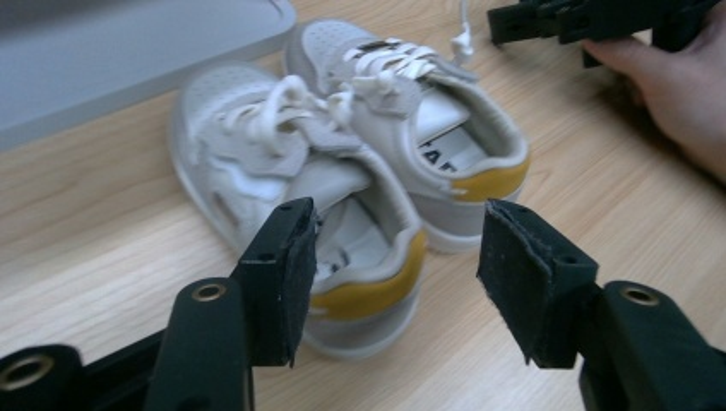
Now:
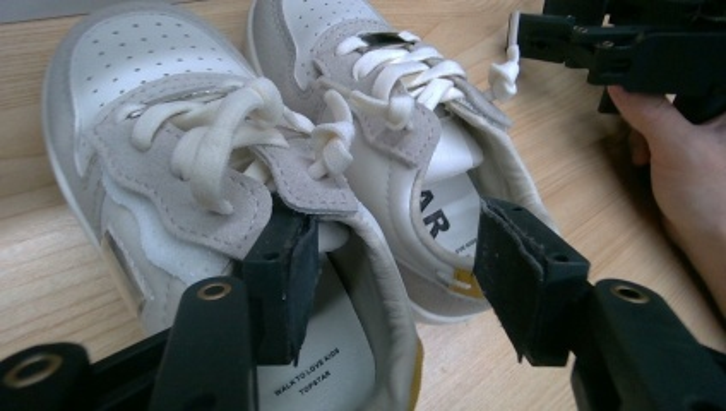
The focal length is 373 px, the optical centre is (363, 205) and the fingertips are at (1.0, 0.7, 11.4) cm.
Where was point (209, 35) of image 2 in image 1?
[260, 72]
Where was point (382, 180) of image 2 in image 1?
[388, 135]
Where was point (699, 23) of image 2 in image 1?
out of view
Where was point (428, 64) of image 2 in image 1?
[408, 53]
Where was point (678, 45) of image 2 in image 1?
out of view
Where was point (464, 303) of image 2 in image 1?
[468, 211]
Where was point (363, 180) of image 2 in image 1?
[376, 138]
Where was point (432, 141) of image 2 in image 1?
[415, 97]
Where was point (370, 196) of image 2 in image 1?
[380, 146]
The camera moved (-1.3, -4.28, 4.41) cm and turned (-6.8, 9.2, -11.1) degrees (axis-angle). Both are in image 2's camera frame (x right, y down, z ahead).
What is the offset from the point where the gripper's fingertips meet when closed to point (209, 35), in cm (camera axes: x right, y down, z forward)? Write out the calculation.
Match in image 1: (260, 72)
Lens distortion: small
Without the rotation = (260, 72) rotated by (6.8, -9.2, 11.1) degrees = (220, -15)
Shift in y = -15 - 35 = -50 px
Pixels from centre = -15 - 205 = -220 px
Depth = (focal length × move down - pixels from centre × move ahead) / shift = (373 × (-4.28) - (-220) × 4.41) / (-50) = (-1596.44 - (-970.2)) / (-50) = -626.24 / (-50) = 12.5 cm
Right of the camera = (x - centre x) × depth / focal length = (209 - 363) × 12.5 / 373 = -5.2 cm
Down from the camera = (y - centre y) × depth / focal length = (35 - 205) × 12.5 / 373 = -5.7 cm
Offset = (right, down, depth) - fingertips = (-5.2, -5.7, 12.5) - (1.0, 0.7, 11.4) = (-6.2, -6.4, 1.1) cm
Between the fingers? no
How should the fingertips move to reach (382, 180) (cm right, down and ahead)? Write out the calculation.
Match in image 1: (388, 135)
Lens distortion: small
Without the rotation = (388, 135) rotated by (6.8, -9.2, 11.1) degrees = (346, 89)
Shift in y = 89 - 180 = -91 px
Pixels from centre = 89 - 205 = -116 px
Depth = (focal length × move down - pixels from centre × move ahead) / shift = (373 × (-4.28) - (-116) × 4.41) / (-91) = (-1596.44 - (-511.56)) / (-91) = -1084.88 / (-91) = 11.9 cm
Right of the camera = (x - centre x) × depth / focal length = (382 - 363) × 11.9 / 373 = 0.6 cm
Down from the camera = (y - centre y) × depth / focal length = (180 - 205) × 11.9 / 373 = -0.8 cm
Offset = (right, down, depth) - fingertips = (0.6, -0.8, 11.9) - (1.0, 0.7, 11.4) = (-0.4, -1.5, 0.5) cm
Between the fingers? maybe
